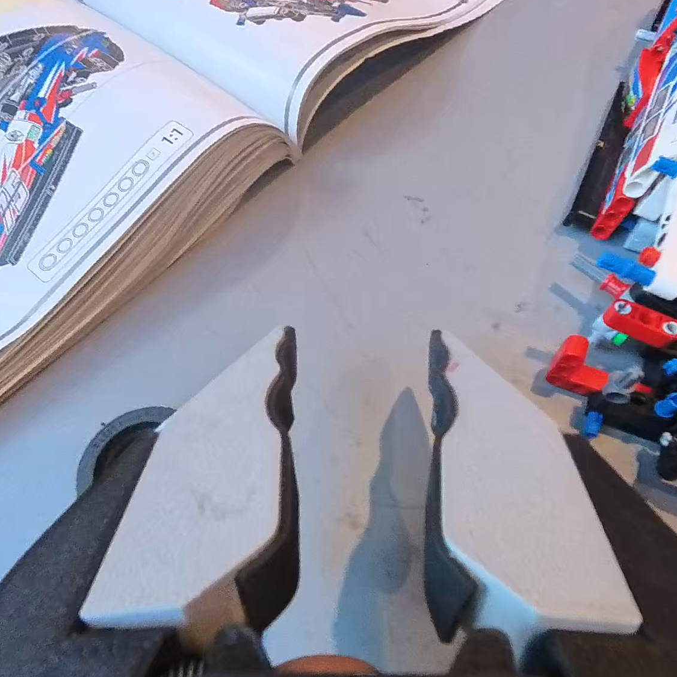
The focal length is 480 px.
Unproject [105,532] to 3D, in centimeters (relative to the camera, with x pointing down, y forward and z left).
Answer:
(3.0, 7.3, 3.5)

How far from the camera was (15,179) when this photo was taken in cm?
20.8

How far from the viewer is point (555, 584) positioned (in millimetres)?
62

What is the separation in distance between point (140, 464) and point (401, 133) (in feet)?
0.696

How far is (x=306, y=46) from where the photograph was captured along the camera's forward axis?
22.4 cm

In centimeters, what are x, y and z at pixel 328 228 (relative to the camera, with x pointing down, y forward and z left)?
(-4.7, 21.9, 0.4)

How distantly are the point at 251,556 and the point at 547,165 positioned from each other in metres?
0.226

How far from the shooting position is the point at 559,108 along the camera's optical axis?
24.9 cm

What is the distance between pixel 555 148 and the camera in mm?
235

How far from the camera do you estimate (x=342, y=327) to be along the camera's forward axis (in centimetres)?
19.3

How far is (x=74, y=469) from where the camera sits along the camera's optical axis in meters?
0.170

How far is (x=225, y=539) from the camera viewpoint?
0.071 m

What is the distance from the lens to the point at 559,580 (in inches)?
2.46

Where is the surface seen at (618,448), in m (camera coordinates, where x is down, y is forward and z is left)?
(0.039, 0.161, -0.098)
